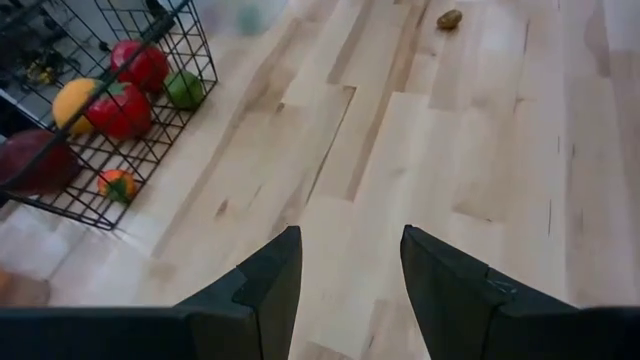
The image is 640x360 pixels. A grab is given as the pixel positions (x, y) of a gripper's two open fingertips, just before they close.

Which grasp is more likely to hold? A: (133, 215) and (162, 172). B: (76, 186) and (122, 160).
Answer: B

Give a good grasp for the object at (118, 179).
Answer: [[91, 188], [113, 165]]

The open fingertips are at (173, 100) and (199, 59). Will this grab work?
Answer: No

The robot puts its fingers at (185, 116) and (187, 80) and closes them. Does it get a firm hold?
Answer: Yes

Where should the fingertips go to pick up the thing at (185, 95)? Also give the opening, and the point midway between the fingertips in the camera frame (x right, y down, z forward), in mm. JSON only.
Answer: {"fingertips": [[166, 109], [211, 85]], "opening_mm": 65, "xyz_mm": [-174, -112, 420]}

